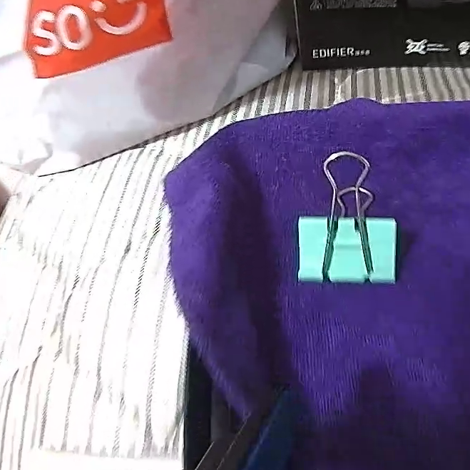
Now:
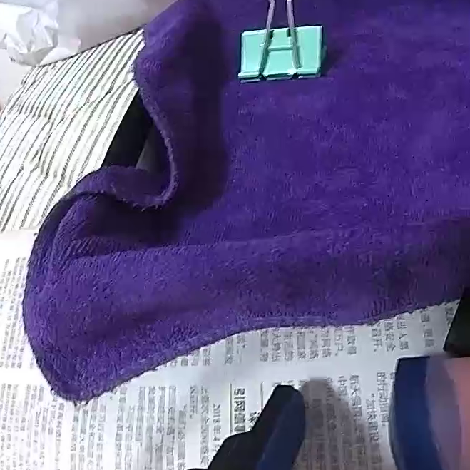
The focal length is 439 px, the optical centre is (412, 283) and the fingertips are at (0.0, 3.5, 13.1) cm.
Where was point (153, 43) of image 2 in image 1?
[188, 239]
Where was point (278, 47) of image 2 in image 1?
[345, 243]
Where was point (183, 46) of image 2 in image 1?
[226, 245]
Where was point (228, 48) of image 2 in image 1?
[277, 226]
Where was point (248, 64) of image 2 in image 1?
[308, 262]
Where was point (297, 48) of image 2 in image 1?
[367, 246]
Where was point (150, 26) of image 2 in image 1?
[169, 171]
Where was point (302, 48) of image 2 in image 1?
[374, 246]
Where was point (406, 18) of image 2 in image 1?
out of view
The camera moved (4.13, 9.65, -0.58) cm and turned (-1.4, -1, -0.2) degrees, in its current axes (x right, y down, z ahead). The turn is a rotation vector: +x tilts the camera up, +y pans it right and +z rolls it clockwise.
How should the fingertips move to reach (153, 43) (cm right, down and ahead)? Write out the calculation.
Same point in image 1: (188, 239)
Lens distortion: too large to triangulate
Depth by eye ≈ 16.6 cm
Right of the camera ≈ -12.9 cm
Down from the camera ≈ -11.9 cm
From the fingertips = (right, down, depth) − fingertips = (-12.9, -11.9, 16.6) − (0.0, 3.5, 13.1) = (-12.9, -15.4, 3.5) cm
Between the fingers? no
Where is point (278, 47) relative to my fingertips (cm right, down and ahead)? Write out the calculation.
Same point in image 1: (345, 243)
Lens distortion: too large to triangulate
Depth by eye ≈ 18.7 cm
Right of the camera ≈ -6.6 cm
Down from the camera ≈ -11.7 cm
From the fingertips = (right, down, depth) − fingertips = (-6.6, -11.7, 18.7) − (0.0, 3.5, 13.1) = (-6.6, -15.2, 5.6) cm
Between the fingers? no
